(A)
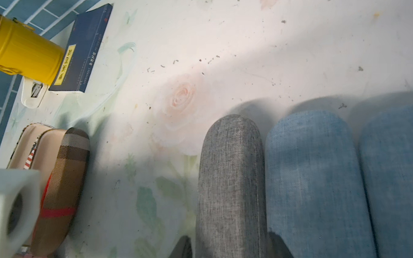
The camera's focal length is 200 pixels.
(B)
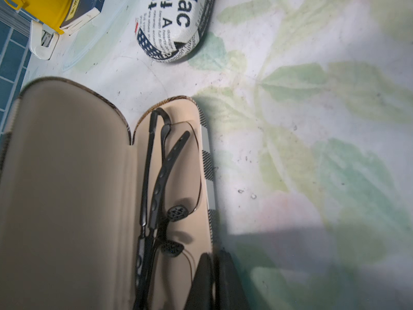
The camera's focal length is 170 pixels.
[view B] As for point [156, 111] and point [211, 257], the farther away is point [156, 111].
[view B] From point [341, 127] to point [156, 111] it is 12.0 centimetres.
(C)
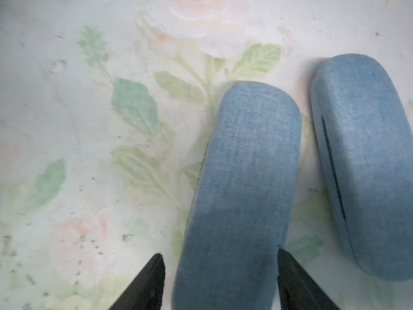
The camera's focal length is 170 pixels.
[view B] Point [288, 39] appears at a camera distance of 11.1 centimetres.
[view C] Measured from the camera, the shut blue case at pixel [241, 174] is 10.9 centimetres away.
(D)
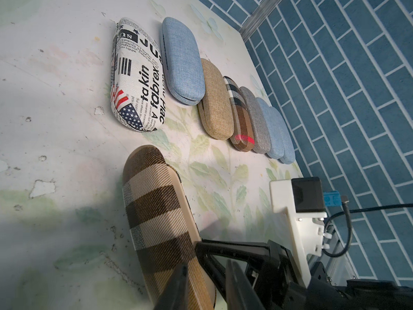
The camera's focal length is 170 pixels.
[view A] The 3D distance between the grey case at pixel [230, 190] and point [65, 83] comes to 46.1 centimetres.
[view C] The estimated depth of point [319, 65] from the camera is 16.6 centimetres.
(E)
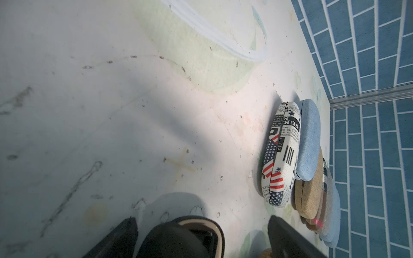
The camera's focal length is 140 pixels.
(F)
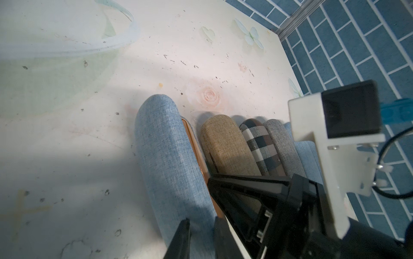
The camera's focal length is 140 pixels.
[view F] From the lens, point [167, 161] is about 10.0 centimetres away.
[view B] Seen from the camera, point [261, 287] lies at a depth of 8.5 centimetres.
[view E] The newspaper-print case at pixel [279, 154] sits 19.4 centimetres from the camera.
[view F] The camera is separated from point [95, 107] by 15.3 centimetres.
